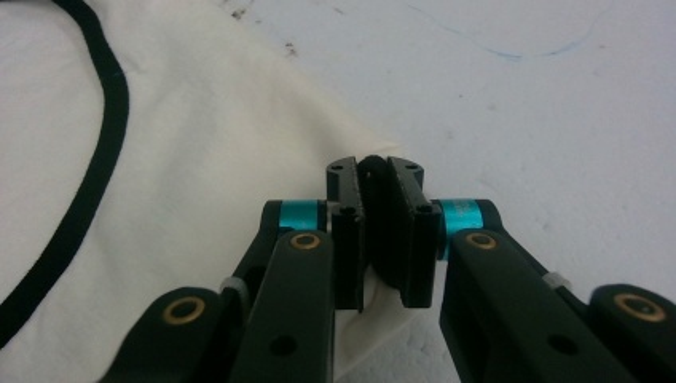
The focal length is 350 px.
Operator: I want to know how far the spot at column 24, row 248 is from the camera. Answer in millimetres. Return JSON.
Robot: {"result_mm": 109}
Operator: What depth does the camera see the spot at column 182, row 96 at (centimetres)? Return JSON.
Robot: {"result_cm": 13.2}
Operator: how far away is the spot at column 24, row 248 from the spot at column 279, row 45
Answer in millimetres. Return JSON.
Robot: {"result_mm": 114}
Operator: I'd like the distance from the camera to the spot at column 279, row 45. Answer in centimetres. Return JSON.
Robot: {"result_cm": 14.4}
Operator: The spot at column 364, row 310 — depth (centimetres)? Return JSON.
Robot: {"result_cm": 9.2}
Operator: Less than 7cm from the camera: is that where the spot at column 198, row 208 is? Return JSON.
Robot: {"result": false}
